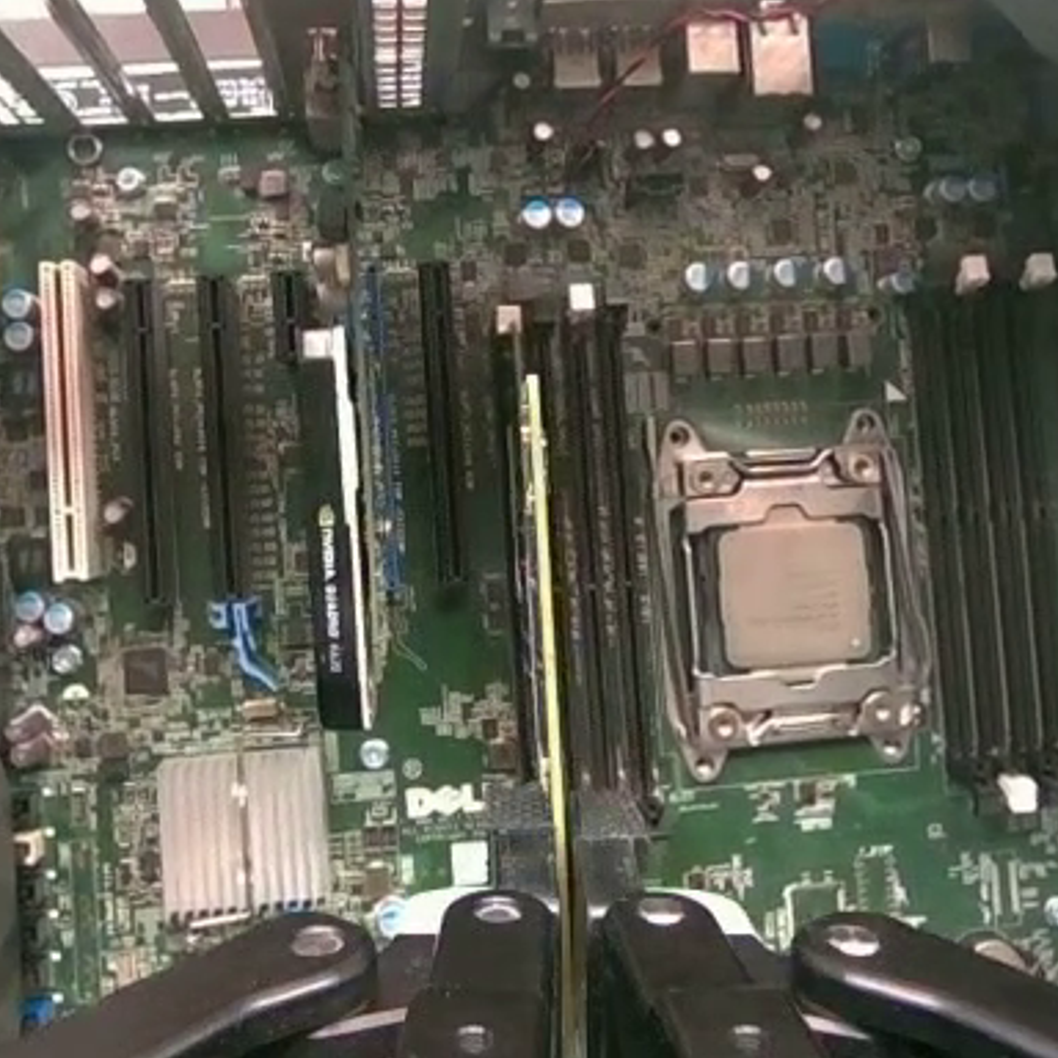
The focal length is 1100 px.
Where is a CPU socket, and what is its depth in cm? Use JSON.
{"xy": [789, 626], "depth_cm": 31.0}
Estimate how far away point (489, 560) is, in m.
0.31
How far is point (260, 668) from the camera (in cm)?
29.0
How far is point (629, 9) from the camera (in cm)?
29.3
